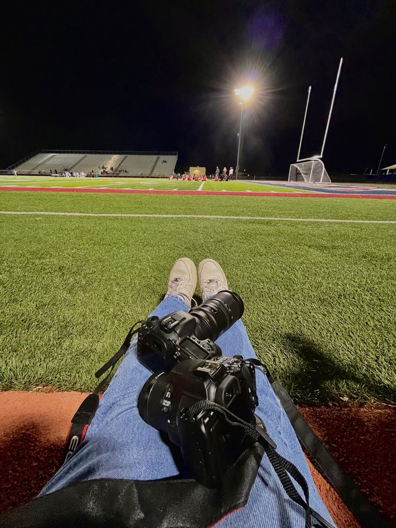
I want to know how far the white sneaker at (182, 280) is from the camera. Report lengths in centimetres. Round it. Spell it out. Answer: Eighty-one centimetres
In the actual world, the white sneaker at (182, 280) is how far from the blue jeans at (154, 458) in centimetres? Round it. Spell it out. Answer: Fifty centimetres
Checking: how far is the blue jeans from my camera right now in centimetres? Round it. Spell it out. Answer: Thirty-seven centimetres
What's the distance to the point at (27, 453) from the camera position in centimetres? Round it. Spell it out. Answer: Forty-four centimetres
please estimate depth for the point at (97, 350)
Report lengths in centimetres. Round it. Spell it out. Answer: Sixty-one centimetres
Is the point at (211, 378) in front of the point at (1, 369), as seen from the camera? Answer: Yes
